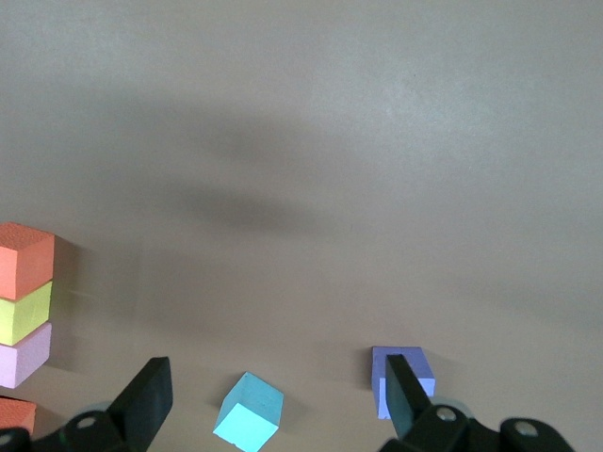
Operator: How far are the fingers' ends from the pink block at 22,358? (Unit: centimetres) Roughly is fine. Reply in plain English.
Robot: 45 cm.
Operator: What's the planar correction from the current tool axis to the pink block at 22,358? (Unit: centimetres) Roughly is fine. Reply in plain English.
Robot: Aligning the claw with the pink block at 22,358 in the gripper frame takes 33 cm left and 13 cm down.
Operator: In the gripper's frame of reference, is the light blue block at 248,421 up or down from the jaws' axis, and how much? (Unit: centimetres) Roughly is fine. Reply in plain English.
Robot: The up/down offset of the light blue block at 248,421 from the tool axis, in the gripper's frame, is 21 cm down.
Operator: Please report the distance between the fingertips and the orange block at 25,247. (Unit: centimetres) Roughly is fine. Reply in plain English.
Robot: Around 39 cm to the orange block at 25,247.
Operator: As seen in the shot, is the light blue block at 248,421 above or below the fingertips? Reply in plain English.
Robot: In the shot, the light blue block at 248,421 is below the fingertips.
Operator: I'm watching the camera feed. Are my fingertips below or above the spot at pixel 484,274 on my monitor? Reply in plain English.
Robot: In the picture, the fingertips are below the spot at pixel 484,274.
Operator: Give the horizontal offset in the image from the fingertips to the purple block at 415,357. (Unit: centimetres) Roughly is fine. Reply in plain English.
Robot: Just about 15 cm right.
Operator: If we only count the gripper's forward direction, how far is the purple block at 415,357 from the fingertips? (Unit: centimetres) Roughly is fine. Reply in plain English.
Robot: That'd be 26 cm.
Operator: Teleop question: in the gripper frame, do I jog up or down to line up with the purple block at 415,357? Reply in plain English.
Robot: In the tool frame, pointing straight at the purple block at 415,357 requires the gripper to move down.
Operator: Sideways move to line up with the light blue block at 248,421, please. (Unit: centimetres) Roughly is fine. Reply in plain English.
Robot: For the light blue block at 248,421: 5 cm left.
